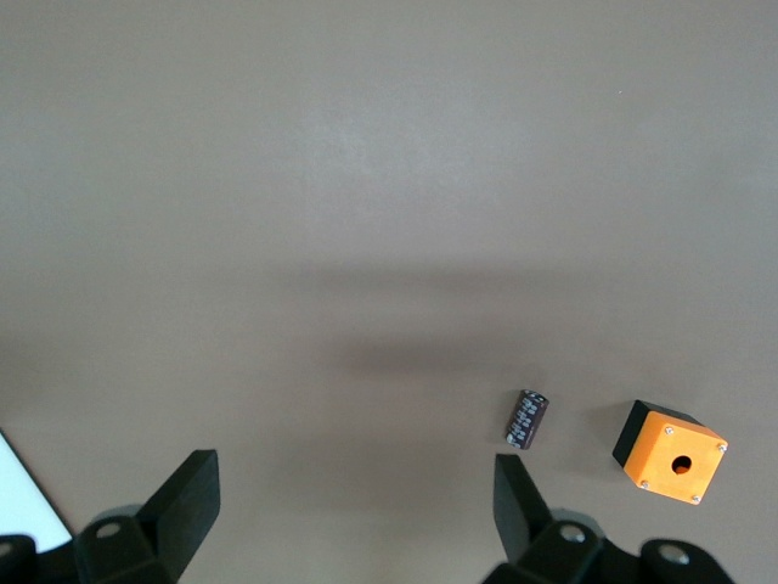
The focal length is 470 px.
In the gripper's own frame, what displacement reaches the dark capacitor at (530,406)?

16.9 centimeters right, then 10.8 centimeters down, then 35.0 centimeters forward.

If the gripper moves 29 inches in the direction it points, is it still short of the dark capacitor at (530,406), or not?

No.

